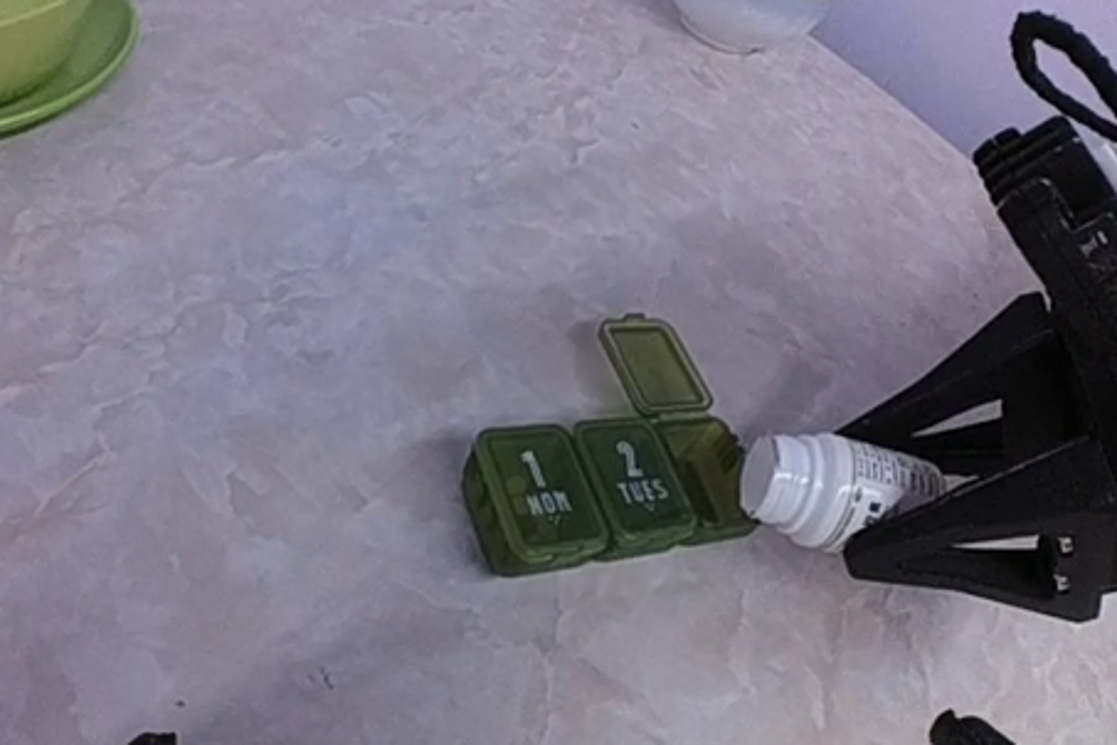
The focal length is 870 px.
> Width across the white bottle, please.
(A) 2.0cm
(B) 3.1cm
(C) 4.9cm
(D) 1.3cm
(B) 3.1cm
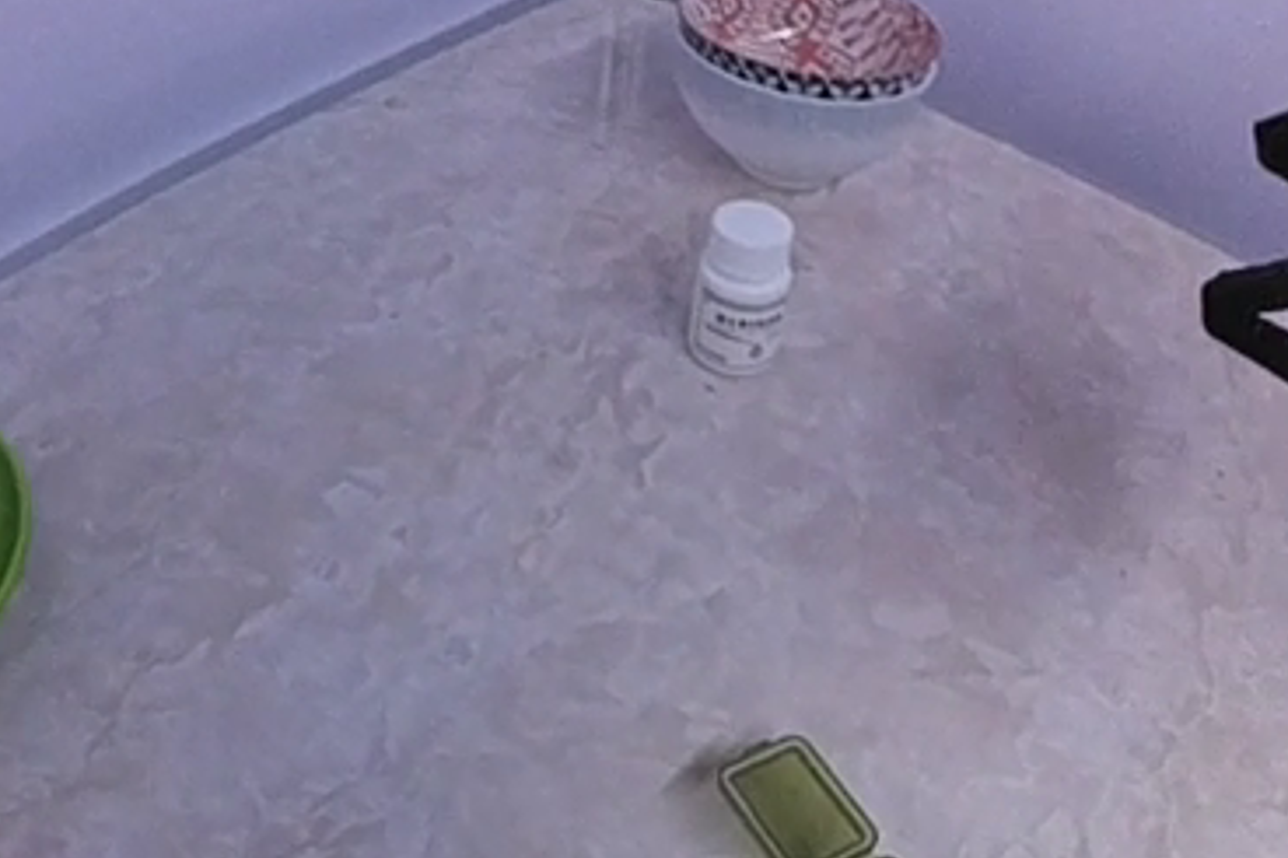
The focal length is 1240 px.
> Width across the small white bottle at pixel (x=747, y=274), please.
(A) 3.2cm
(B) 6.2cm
(A) 3.2cm
